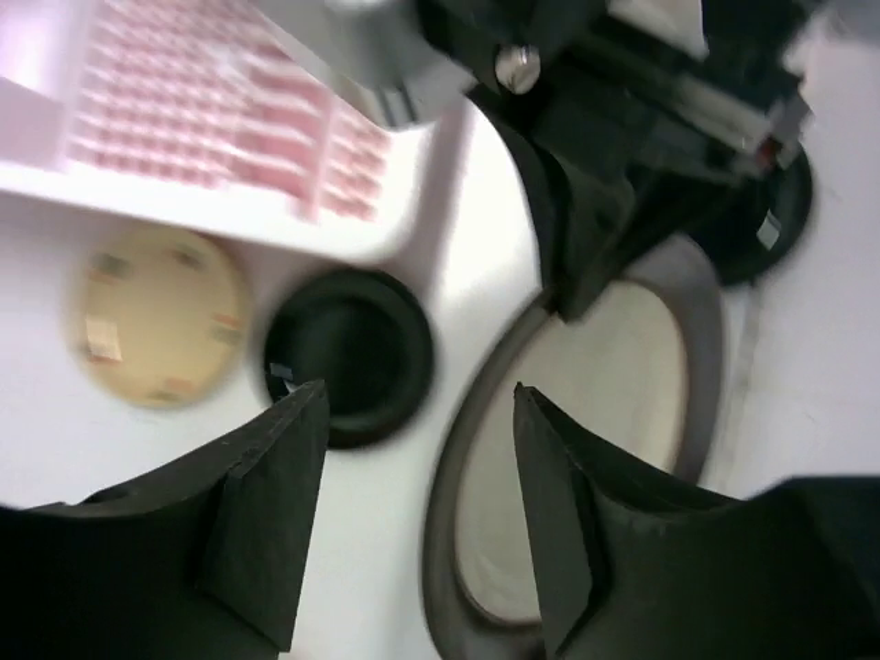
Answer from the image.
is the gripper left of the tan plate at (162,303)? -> No.
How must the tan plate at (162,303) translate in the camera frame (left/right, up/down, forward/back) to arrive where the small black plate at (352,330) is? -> Right by 17 centimeters, then down by 2 centimeters, then back by 1 centimeter.
